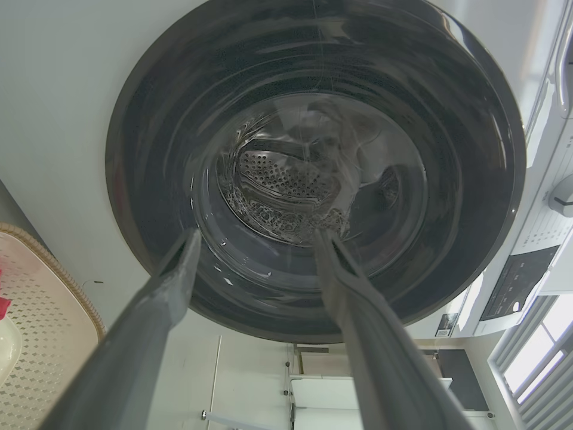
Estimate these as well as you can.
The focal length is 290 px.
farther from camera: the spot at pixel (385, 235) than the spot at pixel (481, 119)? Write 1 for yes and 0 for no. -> 1
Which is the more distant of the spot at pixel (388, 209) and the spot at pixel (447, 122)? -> spot at pixel (388, 209)
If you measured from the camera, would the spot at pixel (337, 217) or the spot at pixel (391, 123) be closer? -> spot at pixel (391, 123)
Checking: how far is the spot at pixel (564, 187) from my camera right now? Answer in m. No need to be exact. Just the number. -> 0.36
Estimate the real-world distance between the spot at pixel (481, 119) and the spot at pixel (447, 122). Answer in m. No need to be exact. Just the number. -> 0.03
